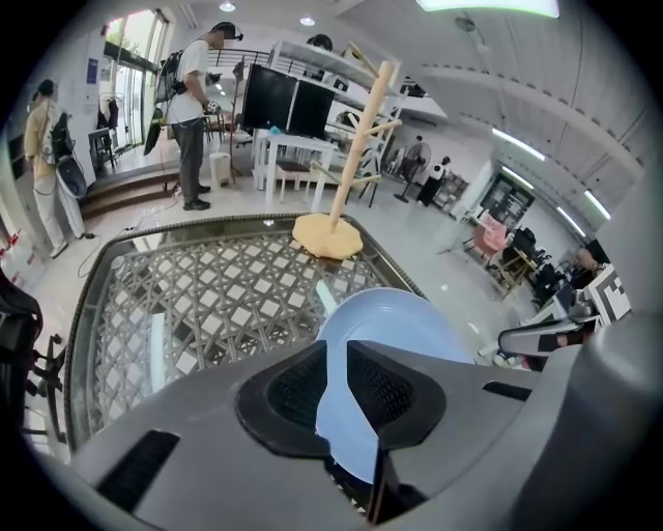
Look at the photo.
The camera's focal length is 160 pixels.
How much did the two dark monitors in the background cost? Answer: The photo can't show that.
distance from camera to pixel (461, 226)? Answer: It's about 376.0 cm away.
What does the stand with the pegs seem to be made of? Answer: Light-coloured wood.
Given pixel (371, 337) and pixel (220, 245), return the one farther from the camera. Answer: I think pixel (220, 245).
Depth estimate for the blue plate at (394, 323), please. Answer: Close to 22.7 cm.
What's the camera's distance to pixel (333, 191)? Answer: The depth is 239.7 cm.
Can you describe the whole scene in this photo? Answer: A gripper is holding a light blue plate over a table with a woven, lattice-like top, where a mug-tree style stand with pegs also sits. Behind it is a bright, open room with a glossy floor, desks, monitors, shelves and ceiling lights. A few people are around, including two on the left wearing caps and backpacks.
